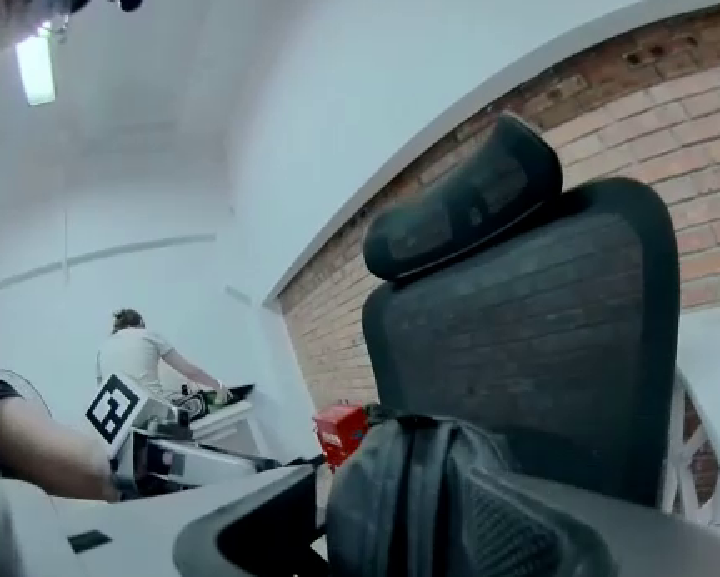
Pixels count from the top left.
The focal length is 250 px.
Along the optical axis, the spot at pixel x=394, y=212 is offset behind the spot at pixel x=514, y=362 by 199 mm.
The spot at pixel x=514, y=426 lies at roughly 259 mm from the camera.
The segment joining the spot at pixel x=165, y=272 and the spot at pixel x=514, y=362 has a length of 2264 mm.
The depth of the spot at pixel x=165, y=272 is 1753 mm.
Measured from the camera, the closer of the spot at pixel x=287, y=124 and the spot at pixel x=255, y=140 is the spot at pixel x=287, y=124.
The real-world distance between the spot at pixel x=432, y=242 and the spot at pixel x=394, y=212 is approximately 113 mm.
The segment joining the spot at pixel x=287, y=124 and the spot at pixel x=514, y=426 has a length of 1616 mm.
